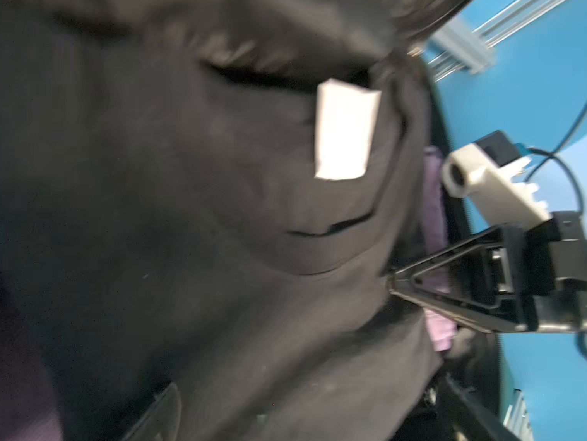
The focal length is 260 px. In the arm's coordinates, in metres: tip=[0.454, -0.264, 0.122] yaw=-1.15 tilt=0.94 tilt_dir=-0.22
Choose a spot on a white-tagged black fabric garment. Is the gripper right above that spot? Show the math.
White-tagged black fabric garment: pixel (181, 186)
Where the gripper would land: (263, 364)
Gap right in the picture ≈ -0.042 m
Gap up in the picture ≈ 0.067 m
Picture right, in the arm's axes = (cos(yaw), sin(yaw)) = (cos(-1.15), sin(-1.15)) = (0.408, -0.913)
Picture up, in the arm's axes = (-sin(yaw), cos(yaw)) = (0.913, 0.408)
Move = gap right * picture right + gap up * picture up = -0.042 * (0.408, -0.913) + 0.067 * (0.913, 0.408) = (0.044, 0.066) m
Target = tip + move = (0.454, -0.264) + (0.044, 0.066) = (0.498, -0.198) m
Length of the move = sqrt(0.044^2 + 0.066^2) = 0.079 m
Lined up (within 0.02 m)? 0.079 >= 0.02, so no
